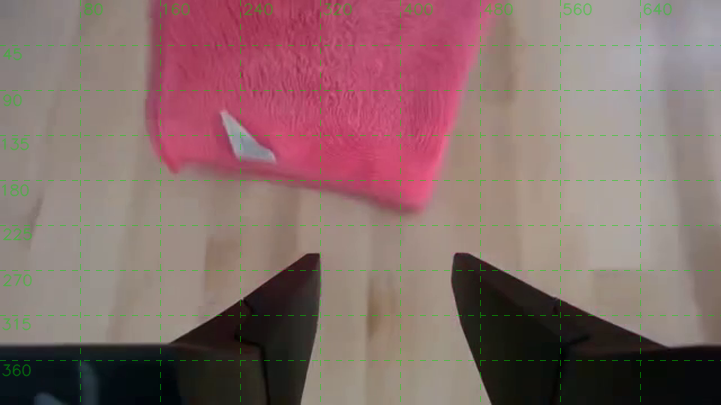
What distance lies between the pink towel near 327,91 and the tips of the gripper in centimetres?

14.3

